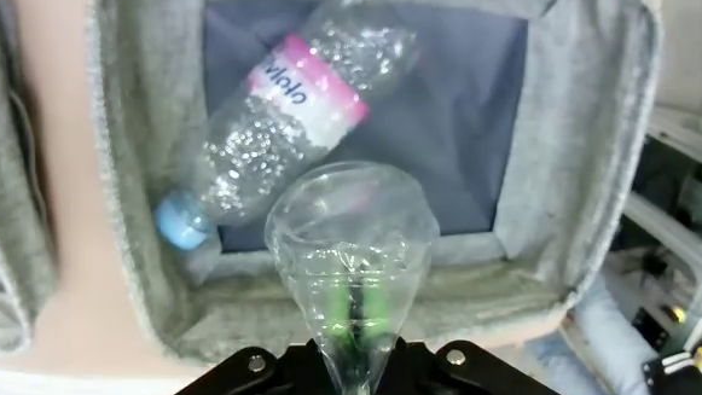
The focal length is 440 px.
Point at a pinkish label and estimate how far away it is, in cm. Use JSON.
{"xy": [293, 77], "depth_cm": 20.0}
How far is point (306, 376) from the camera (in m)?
0.10
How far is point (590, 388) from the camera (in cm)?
106.1
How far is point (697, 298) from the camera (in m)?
0.91
